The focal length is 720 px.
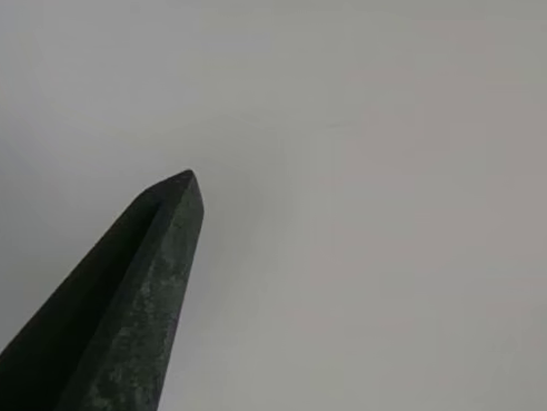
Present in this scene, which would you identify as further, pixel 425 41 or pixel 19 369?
pixel 425 41

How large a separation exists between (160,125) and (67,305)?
228mm

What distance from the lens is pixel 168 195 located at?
12.1 centimetres

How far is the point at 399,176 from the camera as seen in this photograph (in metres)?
0.307

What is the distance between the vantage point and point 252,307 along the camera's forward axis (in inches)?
11.82

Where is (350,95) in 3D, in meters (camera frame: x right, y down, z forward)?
(0.035, -0.048, 0.316)

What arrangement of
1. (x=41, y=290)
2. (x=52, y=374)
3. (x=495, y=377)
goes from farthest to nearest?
(x=41, y=290)
(x=495, y=377)
(x=52, y=374)

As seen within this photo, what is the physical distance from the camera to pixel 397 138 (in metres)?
0.310

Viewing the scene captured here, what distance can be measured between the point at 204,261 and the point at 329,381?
0.234 feet

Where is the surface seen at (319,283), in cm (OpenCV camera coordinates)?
(2.0, 3.2, 30.0)

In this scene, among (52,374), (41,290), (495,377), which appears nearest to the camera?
(52,374)

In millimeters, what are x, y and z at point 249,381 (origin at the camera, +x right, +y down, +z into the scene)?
(-8, 71, 294)

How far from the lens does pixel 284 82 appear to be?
12.55 inches

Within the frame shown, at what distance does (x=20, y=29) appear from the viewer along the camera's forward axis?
1.089 ft

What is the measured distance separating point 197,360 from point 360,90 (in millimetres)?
133

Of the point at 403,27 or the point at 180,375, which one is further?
the point at 403,27

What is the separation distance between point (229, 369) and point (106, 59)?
142mm

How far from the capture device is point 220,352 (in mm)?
298

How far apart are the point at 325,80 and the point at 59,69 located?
0.368 feet

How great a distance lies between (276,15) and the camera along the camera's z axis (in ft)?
1.069

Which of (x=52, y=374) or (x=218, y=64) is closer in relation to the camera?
(x=52, y=374)

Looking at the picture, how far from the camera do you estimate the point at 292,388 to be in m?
0.292

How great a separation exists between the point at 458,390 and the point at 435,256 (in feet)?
0.185
